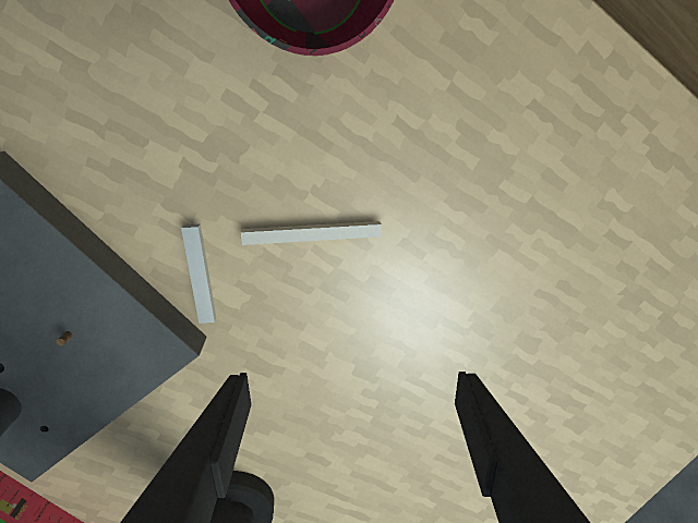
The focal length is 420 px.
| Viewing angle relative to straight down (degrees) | 22° |
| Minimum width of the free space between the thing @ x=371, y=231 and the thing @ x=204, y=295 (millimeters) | 33 millimetres |
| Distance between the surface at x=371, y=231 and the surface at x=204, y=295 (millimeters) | 153 millimetres |
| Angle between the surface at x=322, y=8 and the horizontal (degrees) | 0° |
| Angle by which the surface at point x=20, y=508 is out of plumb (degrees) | 0° |
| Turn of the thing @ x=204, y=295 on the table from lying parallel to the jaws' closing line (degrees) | 89° |
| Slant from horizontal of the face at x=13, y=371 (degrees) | 0° |
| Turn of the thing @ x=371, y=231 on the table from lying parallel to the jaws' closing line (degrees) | 1° |
